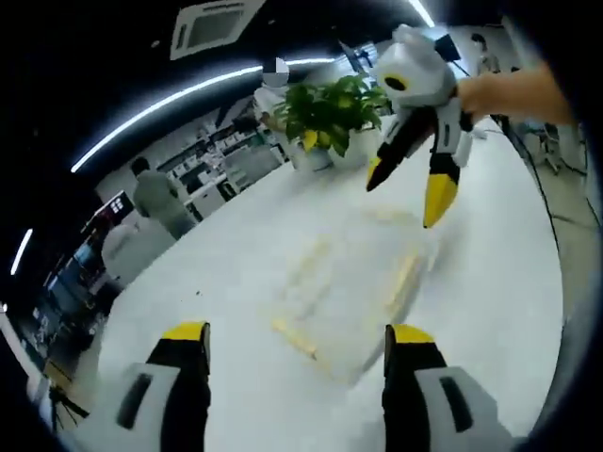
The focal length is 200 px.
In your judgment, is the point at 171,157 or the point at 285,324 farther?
the point at 171,157

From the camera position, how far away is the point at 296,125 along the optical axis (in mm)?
537

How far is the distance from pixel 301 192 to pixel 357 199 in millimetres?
237

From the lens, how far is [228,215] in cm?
78.3

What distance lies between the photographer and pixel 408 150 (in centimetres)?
20.8

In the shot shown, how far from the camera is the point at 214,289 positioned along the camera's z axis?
37.6 cm

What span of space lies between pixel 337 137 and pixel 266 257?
375 mm

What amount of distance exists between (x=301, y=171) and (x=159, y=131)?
5243 millimetres

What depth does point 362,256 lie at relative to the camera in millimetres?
284

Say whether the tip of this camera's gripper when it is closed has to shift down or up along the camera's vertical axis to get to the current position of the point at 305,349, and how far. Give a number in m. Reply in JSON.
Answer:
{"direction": "down", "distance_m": 0.081}

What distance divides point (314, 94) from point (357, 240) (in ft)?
1.49

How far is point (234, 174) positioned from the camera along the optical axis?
2487mm

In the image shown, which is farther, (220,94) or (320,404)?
(220,94)

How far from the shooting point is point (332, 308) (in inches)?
9.17

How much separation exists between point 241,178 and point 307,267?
244.6 centimetres

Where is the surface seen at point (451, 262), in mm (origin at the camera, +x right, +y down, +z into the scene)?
(195, 36, 197)

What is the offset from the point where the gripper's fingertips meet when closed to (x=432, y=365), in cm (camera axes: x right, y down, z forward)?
(6.2, 0.8, -6.6)

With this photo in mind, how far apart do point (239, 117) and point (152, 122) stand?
7.422 feet

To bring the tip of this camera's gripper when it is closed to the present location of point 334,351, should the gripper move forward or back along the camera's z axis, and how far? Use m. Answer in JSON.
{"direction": "forward", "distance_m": 0.058}

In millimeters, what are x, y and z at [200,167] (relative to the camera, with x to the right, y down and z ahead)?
(-2590, -1748, 4568)

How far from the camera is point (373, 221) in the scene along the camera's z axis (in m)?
0.34

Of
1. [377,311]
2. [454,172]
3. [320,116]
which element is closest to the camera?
[454,172]

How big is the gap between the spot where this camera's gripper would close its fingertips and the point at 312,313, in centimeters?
12.7

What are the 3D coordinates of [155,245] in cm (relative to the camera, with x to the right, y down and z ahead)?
(-93.2, 7.6, 105.5)

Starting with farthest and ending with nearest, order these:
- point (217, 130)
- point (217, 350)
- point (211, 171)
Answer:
point (217, 130)
point (211, 171)
point (217, 350)

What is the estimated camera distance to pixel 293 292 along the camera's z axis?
0.932 ft

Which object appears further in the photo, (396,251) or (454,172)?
(396,251)
